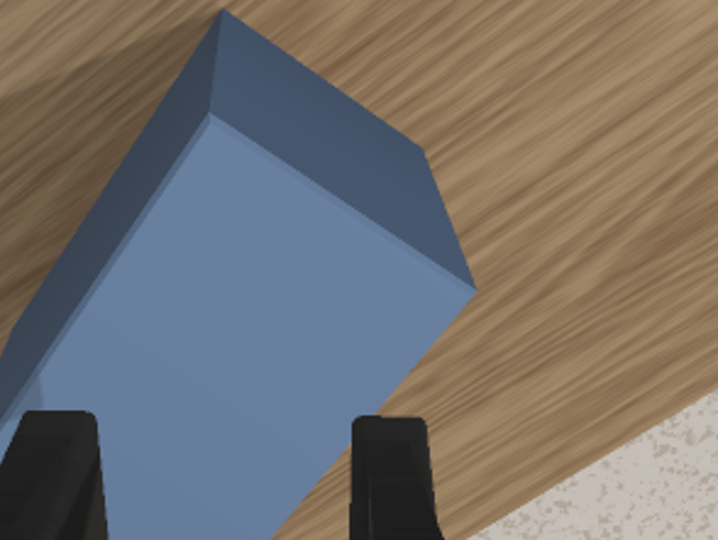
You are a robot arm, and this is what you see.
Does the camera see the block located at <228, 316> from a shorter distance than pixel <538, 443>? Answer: Yes
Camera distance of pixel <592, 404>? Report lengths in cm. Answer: 26.7
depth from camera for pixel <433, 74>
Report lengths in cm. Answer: 23.3
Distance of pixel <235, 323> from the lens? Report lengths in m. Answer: 0.174
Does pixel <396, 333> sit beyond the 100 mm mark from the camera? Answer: Yes
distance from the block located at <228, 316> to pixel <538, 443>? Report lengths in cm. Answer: 11.8
